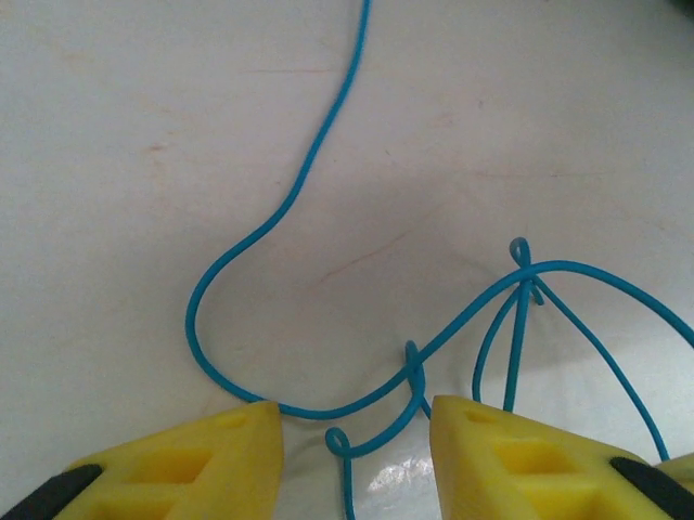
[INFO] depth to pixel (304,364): 0.096 meters
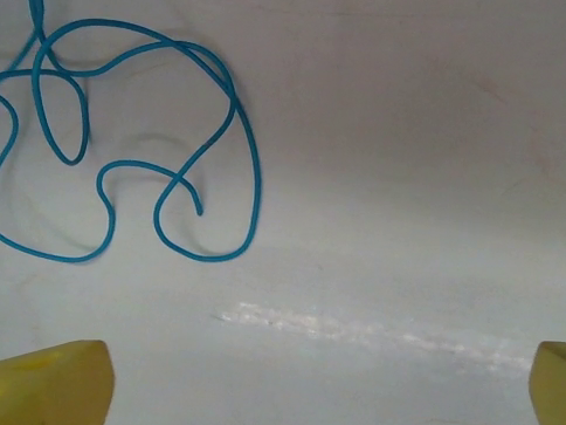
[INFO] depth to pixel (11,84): 0.171 meters
